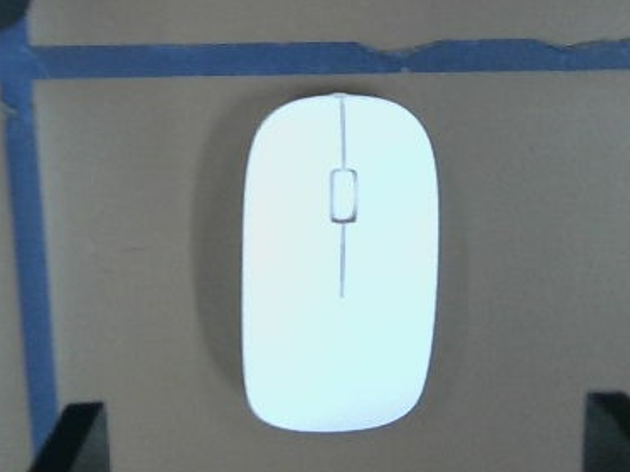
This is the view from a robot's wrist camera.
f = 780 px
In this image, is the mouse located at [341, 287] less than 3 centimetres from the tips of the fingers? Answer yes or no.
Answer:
no
